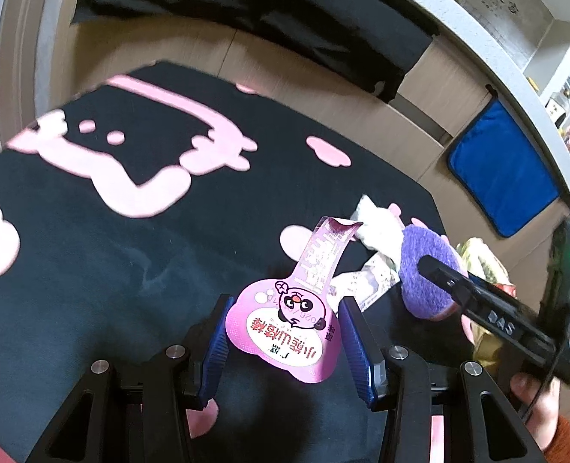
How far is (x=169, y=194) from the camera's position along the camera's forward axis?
19.9 centimetres

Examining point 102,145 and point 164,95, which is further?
point 164,95

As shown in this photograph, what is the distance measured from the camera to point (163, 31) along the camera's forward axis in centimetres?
34.1

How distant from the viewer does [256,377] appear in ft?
0.465

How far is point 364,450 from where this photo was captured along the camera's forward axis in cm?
12.9

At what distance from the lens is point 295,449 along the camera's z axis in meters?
0.119

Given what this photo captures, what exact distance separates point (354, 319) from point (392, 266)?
16.0 centimetres

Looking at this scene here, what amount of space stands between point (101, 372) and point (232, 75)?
1.522 ft

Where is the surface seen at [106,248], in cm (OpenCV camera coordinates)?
(-12.0, 1.1, 14.8)

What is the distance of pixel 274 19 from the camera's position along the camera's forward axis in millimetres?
299

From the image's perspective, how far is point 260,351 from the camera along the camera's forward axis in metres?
0.095

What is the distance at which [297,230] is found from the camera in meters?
0.236

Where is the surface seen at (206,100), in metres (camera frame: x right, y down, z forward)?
(-0.109, -0.180, 0.322)

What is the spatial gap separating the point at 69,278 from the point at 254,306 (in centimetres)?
12.4

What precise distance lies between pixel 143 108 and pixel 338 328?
30.8cm

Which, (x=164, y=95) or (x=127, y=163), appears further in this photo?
(x=164, y=95)

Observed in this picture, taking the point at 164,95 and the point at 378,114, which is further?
the point at 378,114
